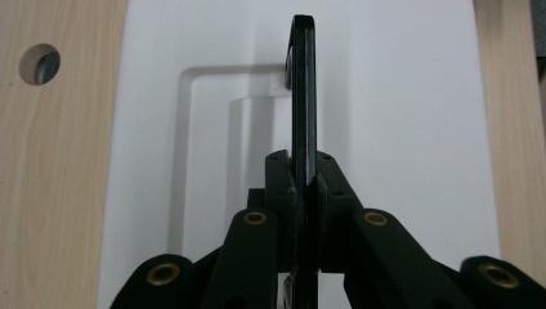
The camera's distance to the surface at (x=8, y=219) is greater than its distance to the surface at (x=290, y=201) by 21.1 centimeters.
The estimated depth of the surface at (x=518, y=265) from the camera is 24.0 centimeters.
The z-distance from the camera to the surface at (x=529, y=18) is 27.0 centimeters.
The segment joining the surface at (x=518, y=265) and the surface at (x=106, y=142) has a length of 40.4 centimeters.
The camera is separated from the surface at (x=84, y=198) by 28.3 centimeters.
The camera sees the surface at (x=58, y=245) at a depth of 27.8 centimeters.
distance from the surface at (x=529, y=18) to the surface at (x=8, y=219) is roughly 55.9 centimeters
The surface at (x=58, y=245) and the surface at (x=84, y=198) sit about 5.2 centimeters from each other.
